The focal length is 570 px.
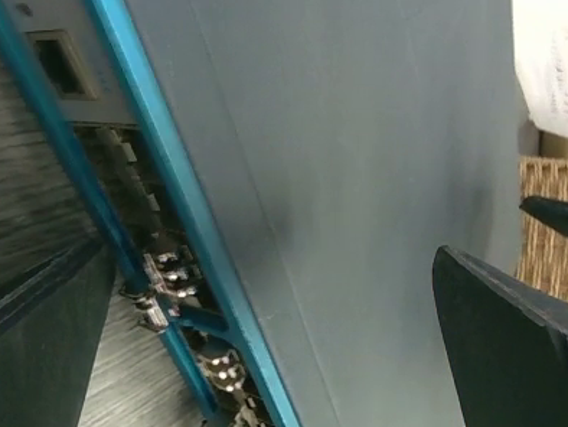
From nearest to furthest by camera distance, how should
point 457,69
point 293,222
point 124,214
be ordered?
point 124,214
point 293,222
point 457,69

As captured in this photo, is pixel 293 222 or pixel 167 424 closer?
pixel 293 222

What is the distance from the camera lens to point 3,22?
0.378ft

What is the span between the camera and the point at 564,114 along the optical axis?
605 mm

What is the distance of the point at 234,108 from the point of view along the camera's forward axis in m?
0.132

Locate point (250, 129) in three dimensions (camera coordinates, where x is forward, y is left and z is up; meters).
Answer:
(0.138, 0.008, 0.021)

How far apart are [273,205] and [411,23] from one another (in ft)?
0.364

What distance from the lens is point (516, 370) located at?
0.100 metres

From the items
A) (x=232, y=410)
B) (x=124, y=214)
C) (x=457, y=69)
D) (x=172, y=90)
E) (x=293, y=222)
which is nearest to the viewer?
(x=172, y=90)

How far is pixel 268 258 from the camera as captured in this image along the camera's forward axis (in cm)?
15.1

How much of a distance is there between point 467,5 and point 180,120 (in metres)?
0.206

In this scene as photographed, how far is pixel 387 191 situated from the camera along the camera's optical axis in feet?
0.704

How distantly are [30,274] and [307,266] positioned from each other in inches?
3.15

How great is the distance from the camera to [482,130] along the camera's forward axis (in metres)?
0.315

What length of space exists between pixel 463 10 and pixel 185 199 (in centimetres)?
20.2

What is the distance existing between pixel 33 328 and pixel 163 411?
0.094 meters

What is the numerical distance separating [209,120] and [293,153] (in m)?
0.037

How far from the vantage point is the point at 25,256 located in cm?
13.8

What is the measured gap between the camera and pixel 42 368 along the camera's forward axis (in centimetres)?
10.9

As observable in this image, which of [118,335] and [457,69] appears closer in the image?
[118,335]

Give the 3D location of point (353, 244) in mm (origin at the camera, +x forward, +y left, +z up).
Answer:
(195, -24, -10)

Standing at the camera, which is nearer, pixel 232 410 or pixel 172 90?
pixel 172 90

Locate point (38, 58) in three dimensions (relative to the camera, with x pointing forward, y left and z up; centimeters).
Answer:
(11.7, 5.2, 3.3)
